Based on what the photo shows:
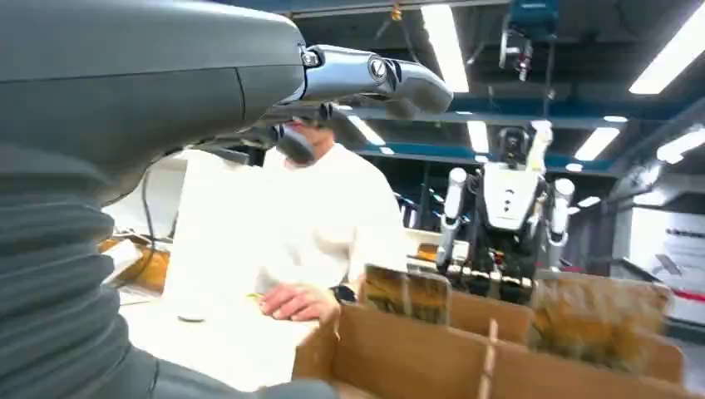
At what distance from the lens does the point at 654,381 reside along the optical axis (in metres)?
0.156

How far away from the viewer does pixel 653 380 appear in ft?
0.519

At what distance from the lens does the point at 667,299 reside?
0.451 feet

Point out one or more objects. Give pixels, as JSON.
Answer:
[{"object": "card", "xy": [405, 292]}]
